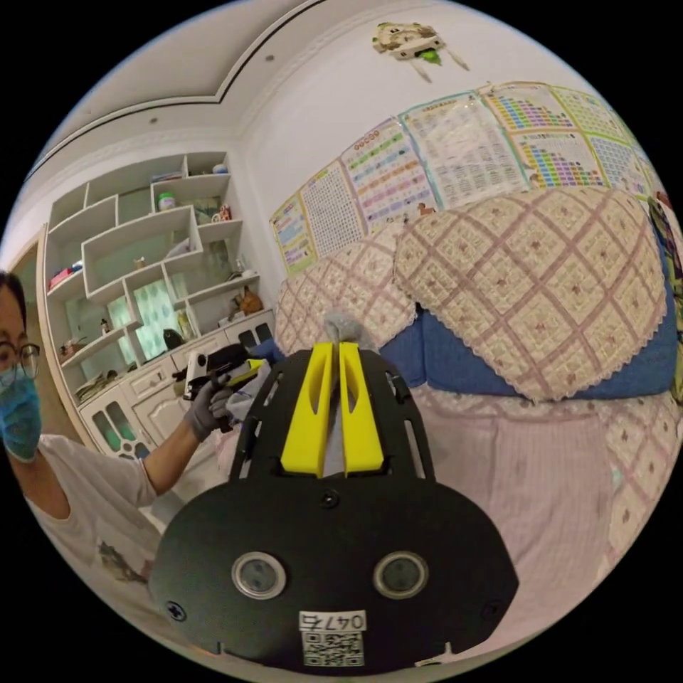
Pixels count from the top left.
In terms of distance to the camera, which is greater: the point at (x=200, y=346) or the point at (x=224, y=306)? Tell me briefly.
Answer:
It's the point at (x=224, y=306).
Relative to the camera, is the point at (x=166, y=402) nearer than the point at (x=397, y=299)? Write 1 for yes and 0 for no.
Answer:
0
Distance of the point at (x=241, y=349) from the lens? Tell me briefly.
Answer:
I'd estimate 3.7 ft.
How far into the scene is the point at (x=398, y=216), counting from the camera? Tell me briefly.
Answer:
Roughly 4.0 ft from the viewpoint.
